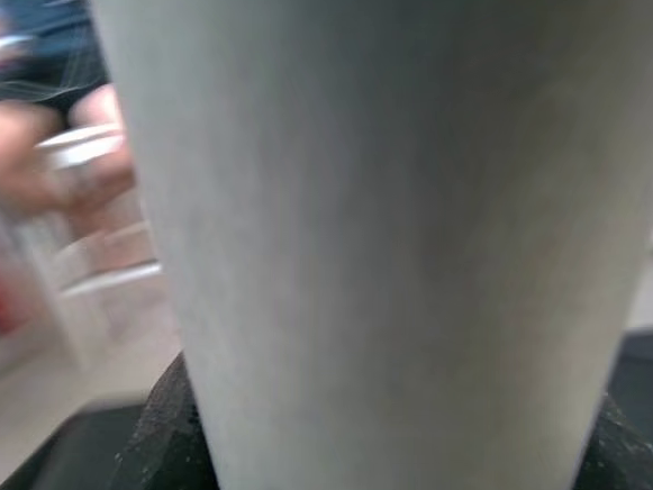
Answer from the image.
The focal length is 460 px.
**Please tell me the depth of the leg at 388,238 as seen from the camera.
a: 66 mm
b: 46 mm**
b

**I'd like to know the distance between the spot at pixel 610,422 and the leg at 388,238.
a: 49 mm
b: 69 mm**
a

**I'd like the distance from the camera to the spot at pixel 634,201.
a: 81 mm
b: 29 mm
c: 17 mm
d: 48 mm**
d

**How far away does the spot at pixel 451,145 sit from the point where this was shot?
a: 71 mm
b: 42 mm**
b

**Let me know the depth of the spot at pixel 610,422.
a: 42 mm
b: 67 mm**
b

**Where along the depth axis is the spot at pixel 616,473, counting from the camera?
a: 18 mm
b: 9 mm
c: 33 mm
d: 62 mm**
d

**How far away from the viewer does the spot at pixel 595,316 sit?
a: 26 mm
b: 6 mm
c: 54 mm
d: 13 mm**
c

